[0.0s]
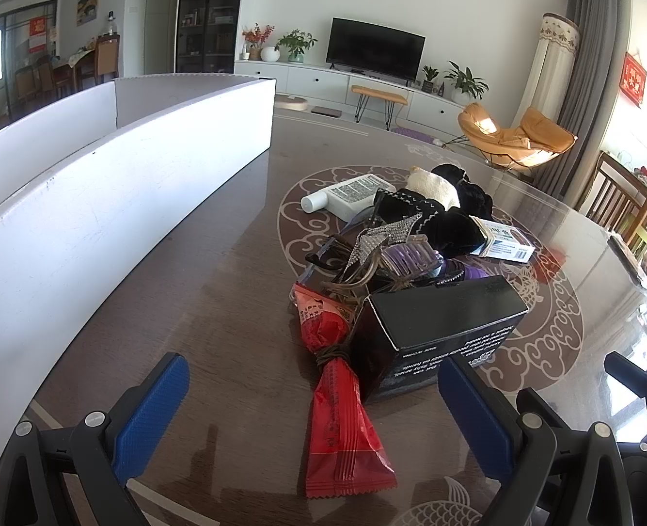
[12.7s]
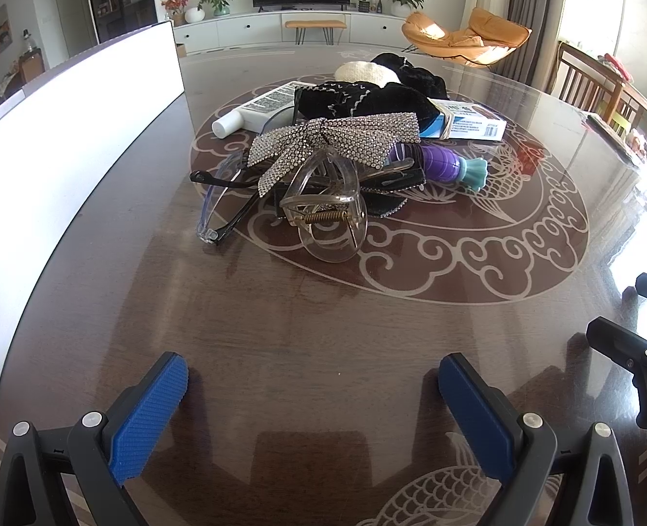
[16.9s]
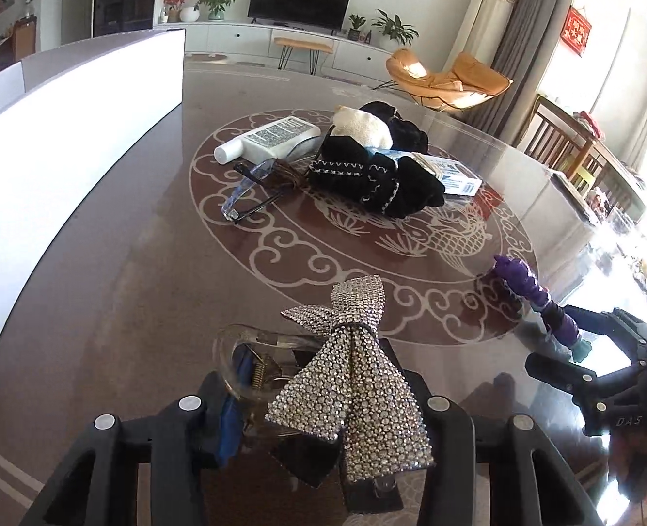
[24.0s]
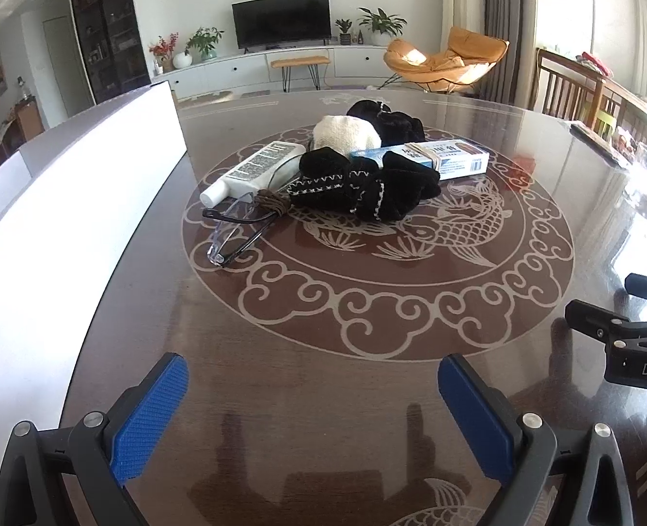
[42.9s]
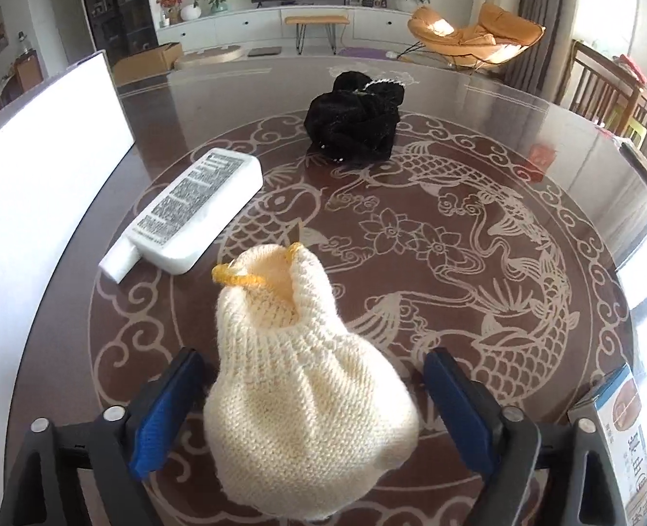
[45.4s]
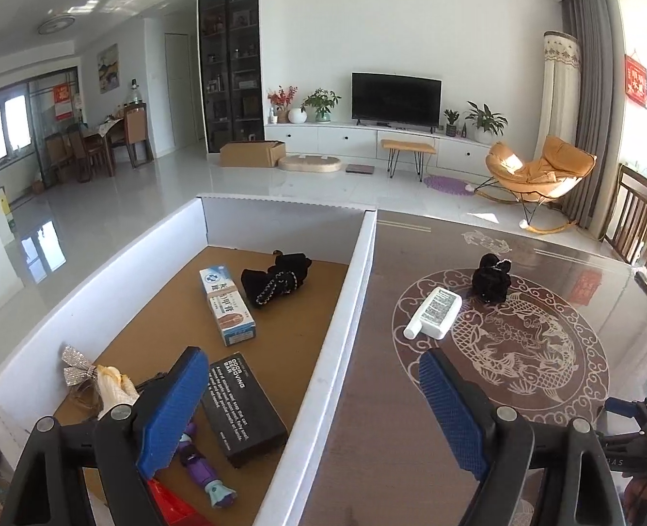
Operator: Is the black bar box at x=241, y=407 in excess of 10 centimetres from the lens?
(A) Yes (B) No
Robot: A
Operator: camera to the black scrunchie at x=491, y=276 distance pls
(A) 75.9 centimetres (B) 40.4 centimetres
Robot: B
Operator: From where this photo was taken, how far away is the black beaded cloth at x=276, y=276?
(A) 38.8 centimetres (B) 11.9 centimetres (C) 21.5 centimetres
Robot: A
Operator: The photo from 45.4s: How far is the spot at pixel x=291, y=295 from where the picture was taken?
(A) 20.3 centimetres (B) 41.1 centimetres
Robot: B
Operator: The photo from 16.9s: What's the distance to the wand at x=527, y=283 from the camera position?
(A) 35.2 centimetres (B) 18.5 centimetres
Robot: B
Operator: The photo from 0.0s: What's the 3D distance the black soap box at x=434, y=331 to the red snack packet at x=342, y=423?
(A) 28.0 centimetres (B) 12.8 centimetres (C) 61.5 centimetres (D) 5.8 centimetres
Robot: D
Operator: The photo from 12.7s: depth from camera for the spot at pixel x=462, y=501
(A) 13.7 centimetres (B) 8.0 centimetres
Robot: B
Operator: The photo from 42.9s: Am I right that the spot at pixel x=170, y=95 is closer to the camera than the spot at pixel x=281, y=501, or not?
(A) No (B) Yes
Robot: A
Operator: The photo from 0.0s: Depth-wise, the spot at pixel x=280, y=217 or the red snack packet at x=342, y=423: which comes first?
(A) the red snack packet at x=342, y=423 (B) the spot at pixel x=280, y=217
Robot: A
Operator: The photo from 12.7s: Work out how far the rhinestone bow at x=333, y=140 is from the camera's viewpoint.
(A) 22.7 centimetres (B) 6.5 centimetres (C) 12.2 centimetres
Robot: C
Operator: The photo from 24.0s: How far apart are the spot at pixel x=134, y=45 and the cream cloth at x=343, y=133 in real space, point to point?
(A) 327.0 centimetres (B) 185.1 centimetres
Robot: A
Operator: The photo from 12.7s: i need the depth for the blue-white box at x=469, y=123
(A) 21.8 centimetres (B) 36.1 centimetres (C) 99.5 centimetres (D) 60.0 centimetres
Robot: A
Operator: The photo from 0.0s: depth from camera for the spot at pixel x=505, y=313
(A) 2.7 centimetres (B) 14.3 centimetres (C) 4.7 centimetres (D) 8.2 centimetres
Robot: B
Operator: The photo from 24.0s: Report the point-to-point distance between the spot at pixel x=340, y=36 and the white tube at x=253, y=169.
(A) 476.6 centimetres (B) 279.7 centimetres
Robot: B
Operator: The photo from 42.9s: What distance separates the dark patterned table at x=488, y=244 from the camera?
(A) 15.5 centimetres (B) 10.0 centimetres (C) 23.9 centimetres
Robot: A
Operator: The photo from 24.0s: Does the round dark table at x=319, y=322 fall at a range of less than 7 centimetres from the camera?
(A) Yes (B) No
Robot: B
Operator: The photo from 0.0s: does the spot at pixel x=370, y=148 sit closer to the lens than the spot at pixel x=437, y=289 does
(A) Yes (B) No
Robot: B
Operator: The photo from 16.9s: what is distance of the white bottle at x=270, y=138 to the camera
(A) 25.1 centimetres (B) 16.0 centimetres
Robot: A
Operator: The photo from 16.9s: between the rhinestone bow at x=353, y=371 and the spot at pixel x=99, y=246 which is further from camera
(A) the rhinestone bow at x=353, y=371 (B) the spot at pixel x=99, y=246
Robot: B
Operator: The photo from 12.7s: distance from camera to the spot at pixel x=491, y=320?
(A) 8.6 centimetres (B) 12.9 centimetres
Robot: B
